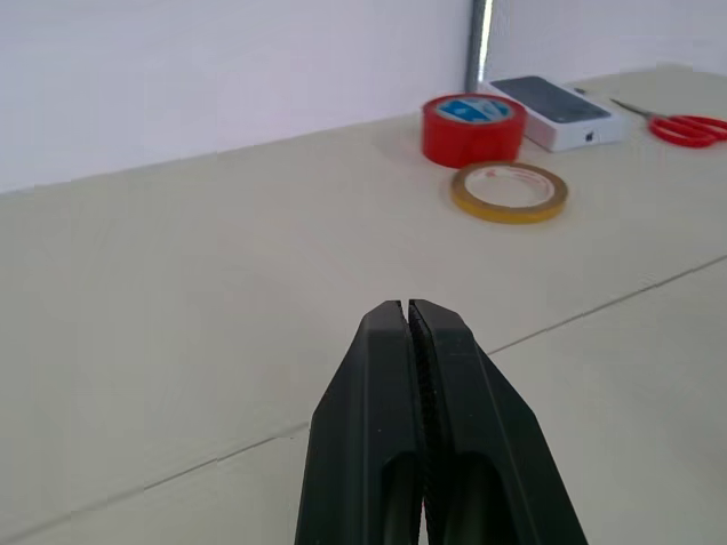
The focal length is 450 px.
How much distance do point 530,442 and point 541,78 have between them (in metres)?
0.632

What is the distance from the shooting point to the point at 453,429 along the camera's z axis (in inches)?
2.36

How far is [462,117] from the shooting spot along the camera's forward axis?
0.478m

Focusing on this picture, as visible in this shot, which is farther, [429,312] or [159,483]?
[159,483]

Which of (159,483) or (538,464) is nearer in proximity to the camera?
(538,464)

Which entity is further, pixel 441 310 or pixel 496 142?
pixel 496 142

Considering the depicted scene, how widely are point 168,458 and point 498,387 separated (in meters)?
0.215

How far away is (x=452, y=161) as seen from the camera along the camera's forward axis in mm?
471

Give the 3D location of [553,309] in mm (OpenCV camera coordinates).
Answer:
(128, 25, 302)

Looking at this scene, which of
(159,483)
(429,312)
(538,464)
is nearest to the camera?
(538,464)

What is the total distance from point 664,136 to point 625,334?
343 millimetres

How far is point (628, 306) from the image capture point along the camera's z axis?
0.300 m

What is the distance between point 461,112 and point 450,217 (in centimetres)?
15.0

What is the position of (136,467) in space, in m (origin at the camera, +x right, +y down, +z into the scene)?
(-0.114, 0.099, 0.224)

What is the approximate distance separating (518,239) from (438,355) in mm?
325

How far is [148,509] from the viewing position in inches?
8.21

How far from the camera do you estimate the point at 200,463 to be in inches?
8.87

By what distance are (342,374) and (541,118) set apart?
1.645 feet

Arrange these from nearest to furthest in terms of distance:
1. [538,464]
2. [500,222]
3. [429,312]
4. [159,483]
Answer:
[538,464]
[429,312]
[159,483]
[500,222]

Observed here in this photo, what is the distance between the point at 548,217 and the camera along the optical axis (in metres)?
0.388

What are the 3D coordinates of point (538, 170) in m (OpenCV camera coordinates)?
(0.171, -0.099, 0.437)

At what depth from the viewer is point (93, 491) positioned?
21.6cm

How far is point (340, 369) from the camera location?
75 millimetres
